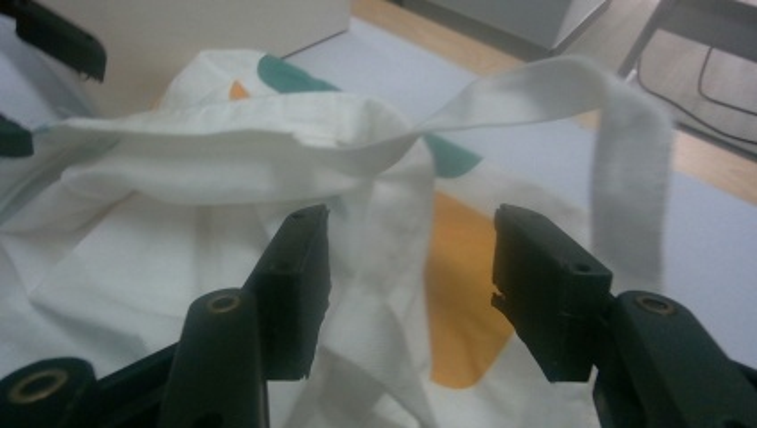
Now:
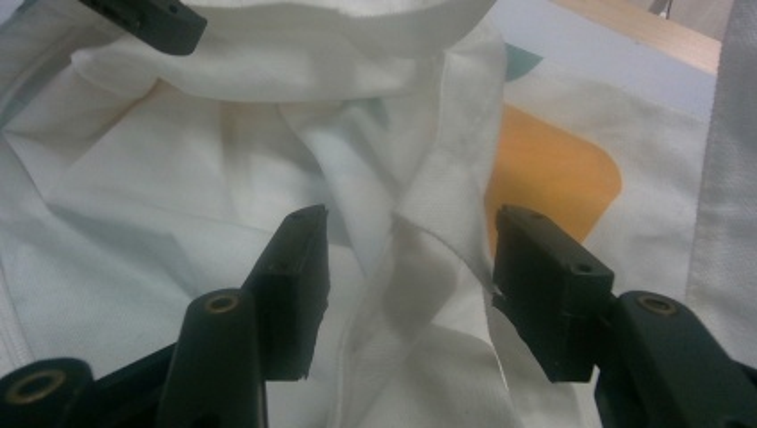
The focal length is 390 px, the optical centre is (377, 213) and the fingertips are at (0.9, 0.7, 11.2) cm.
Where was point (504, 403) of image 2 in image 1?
out of view
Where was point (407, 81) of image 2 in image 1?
[360, 181]
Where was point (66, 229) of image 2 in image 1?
[47, 325]
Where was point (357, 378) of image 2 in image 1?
out of view
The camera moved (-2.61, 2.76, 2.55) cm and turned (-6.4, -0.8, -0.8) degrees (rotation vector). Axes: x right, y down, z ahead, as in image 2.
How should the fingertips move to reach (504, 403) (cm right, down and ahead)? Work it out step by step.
In image 1: out of view, so can't triangulate
Depth by eye ≈ 13.2 cm
Right of the camera = (x − centre x) × depth ÷ focal length = (504 − 377) × 13.2 ÷ 390 = 4.3 cm
Down from the camera = (y − centre y) × depth ÷ focal length = (403 − 213) × 13.2 ÷ 390 = 6.4 cm
From the fingertips = (right, down, depth) − fingertips = (4.3, 6.4, 13.2) − (0.9, 0.7, 11.2) = (3.4, 5.7, 2.0) cm
Between the fingers? no
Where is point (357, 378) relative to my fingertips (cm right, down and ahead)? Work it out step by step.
In image 1: out of view, so can't triangulate
Depth by eye ≈ 12.8 cm
Right of the camera = (x − centre x) × depth ÷ focal length = (357 − 377) × 12.8 ÷ 390 = -0.7 cm
Down from the camera = (y − centre y) × depth ÷ focal length = (378 − 213) × 12.8 ÷ 390 = 5.4 cm
From the fingertips = (right, down, depth) − fingertips = (-0.7, 5.4, 12.8) − (0.9, 0.7, 11.2) = (-1.6, 4.7, 1.6) cm
Between the fingers? no
